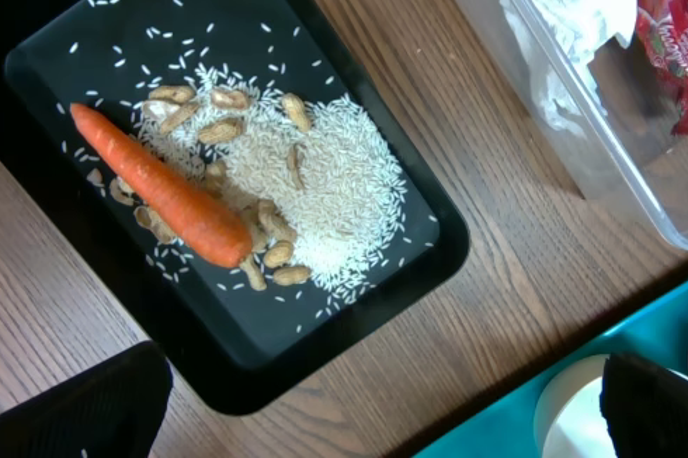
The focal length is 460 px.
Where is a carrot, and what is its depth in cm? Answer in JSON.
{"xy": [197, 217], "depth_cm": 26.2}
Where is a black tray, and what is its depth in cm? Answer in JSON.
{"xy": [237, 373], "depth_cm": 30.4}
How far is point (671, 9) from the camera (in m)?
0.255
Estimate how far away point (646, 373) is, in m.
0.082
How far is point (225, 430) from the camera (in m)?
0.316
